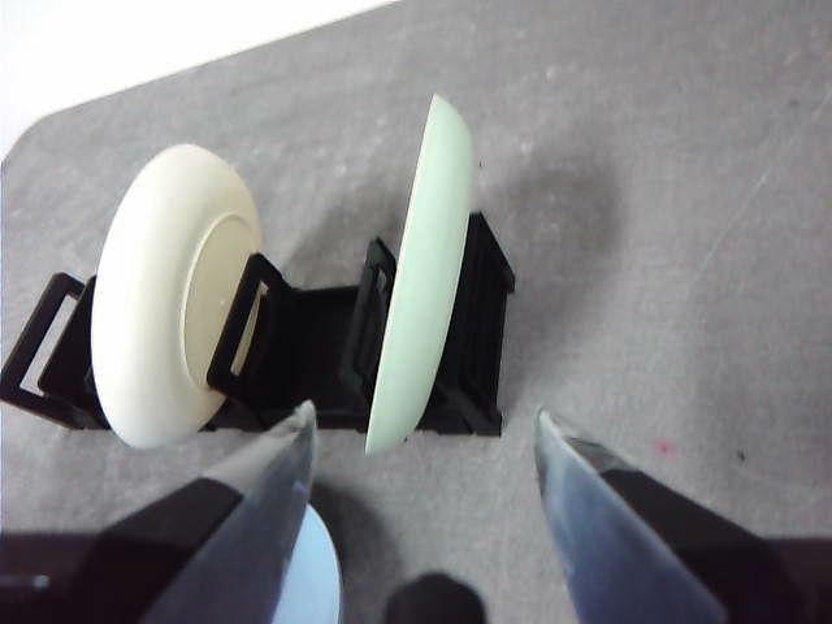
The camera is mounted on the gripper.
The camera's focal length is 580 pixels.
Is it the rack at pixel (304, 350) or the cream-white plate at pixel (169, 291) that is farther from the gripper's fingertips?
=> The rack.
In comparison to the rack at pixel (304, 350), how is the sage-green plate at pixel (424, 273) placed relative to the camera: closer or farther?
=> Closer.
Given that the sage-green plate at pixel (424, 273) won't move, must the cream-white plate at pixel (169, 291) go left or right to reach it?
=> Right.
